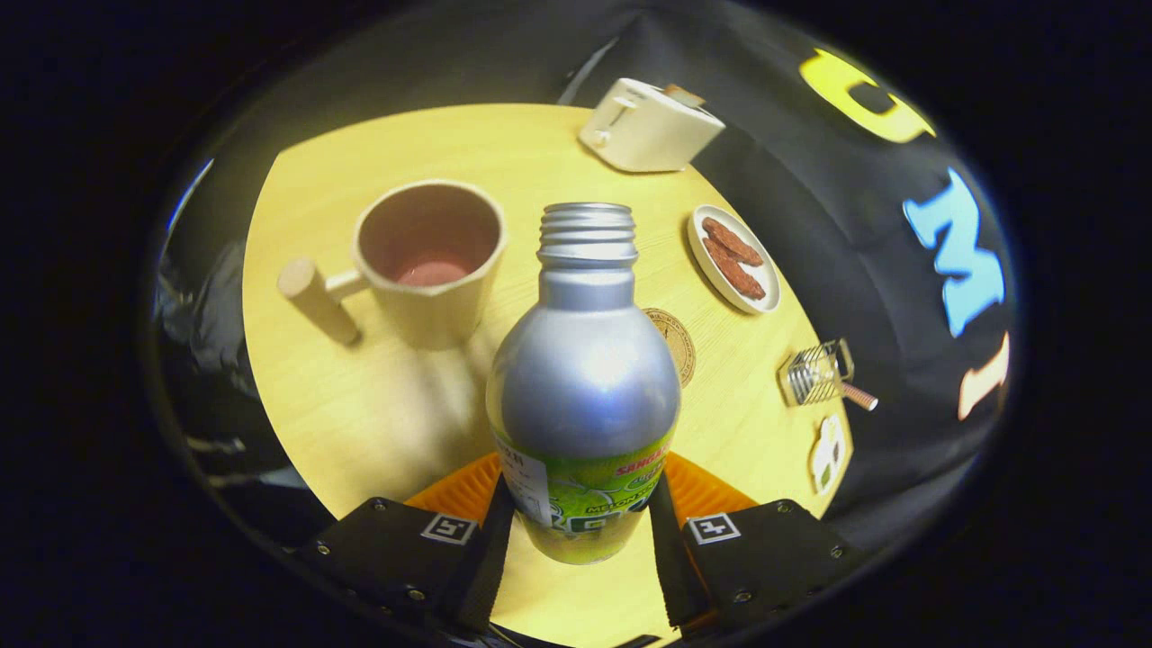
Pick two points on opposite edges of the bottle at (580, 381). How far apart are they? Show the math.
True span ≈ 5.9 cm
Edge pixels: (487, 405), (673, 358)
Span in the image = sqrt((673 - 487)^2 + (405 - 358)^2) = 192 px
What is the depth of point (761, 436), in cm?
27.5
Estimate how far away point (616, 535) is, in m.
0.105
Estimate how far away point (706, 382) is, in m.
0.271
